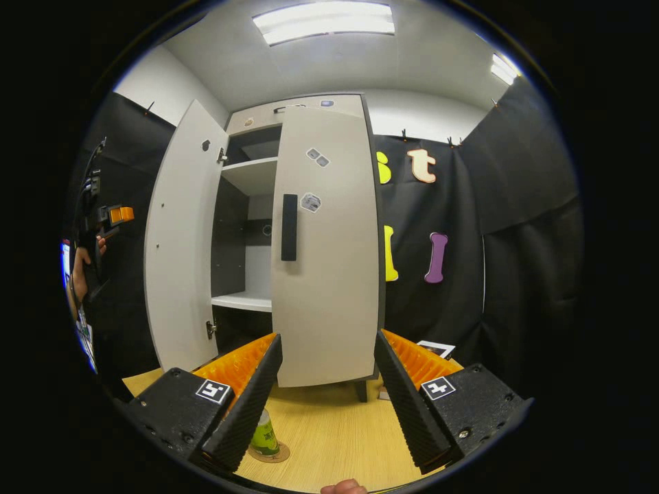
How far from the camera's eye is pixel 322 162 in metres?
0.45

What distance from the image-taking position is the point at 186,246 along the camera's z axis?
0.46 metres

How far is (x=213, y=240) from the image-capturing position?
585mm

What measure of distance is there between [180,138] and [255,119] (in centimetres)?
36.5

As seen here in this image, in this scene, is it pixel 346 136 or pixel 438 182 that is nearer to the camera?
pixel 346 136

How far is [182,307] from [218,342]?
0.24 meters

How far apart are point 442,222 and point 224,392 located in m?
1.18

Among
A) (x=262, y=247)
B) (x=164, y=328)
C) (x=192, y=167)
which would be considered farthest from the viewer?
(x=262, y=247)

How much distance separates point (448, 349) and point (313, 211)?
23.87 inches

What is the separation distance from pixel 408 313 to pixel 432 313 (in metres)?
0.14

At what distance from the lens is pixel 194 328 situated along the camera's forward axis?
1.484ft

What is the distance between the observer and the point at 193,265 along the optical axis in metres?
0.49

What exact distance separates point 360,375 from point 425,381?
0.40 meters

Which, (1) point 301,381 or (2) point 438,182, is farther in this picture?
(2) point 438,182

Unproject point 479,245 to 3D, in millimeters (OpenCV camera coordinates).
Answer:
(860, -35, 943)

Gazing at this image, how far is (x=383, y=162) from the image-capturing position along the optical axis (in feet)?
3.50

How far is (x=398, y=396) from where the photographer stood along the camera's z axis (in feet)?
0.25

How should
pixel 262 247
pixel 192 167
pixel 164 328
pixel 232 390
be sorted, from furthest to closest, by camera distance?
pixel 262 247
pixel 192 167
pixel 164 328
pixel 232 390

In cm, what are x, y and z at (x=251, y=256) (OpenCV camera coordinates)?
(-32.2, 4.3, 82.2)

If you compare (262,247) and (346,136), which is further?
(262,247)

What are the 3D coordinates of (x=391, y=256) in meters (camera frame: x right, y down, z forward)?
(0.301, 0.051, 0.979)

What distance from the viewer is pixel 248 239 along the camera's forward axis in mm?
832

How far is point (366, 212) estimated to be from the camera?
1.478 feet
